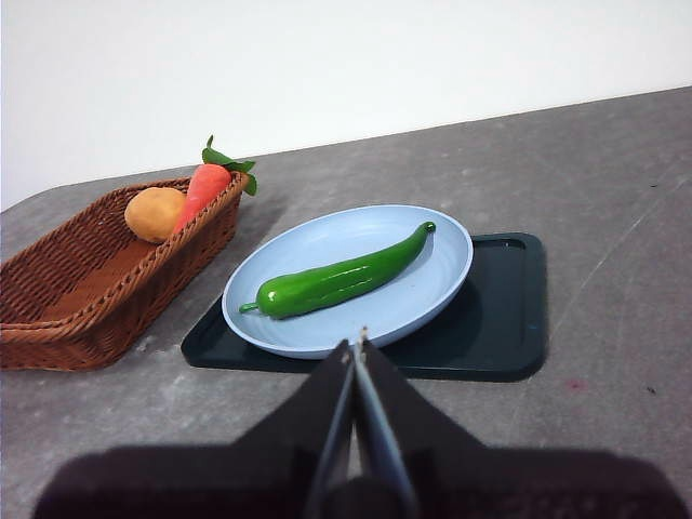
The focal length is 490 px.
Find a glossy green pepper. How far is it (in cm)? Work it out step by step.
Pixel: (341, 276)
Opposite edges: (335, 263), (349, 299)
Apparent span = sqrt((349 - 335)^2 + (299 - 263)^2) = 39 px
Physical span ≈ 3.0 cm
Depth = focal length * physical span / apparent span = 490 * 3.0 / 39 = 37.7 cm
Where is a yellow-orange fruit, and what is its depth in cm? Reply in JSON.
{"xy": [155, 212], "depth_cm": 51.3}
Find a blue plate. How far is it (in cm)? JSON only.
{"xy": [315, 325], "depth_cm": 36.4}
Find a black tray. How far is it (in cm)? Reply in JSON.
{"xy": [497, 325], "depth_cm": 32.2}
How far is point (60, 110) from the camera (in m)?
0.850
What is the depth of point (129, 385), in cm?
36.4
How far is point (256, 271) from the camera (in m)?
0.422
